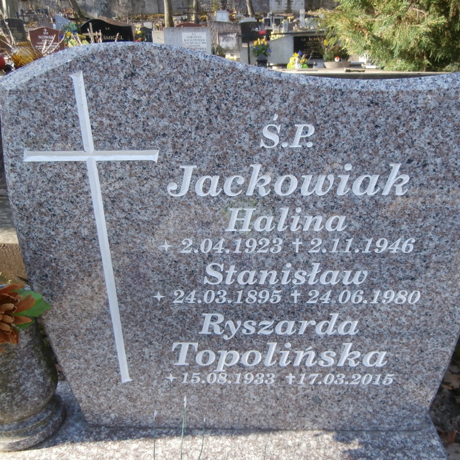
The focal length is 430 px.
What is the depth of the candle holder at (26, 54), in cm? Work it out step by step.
Edge pixels: (14, 66), (41, 53)
True span ≈ 14.7 cm
Span in pixels = √((41 − 14)² + (66 − 53)²) = 30 px
Distance from the camera = focal length × true span / span in pixels = 430 × 14.7 / 30 = 210.7 cm
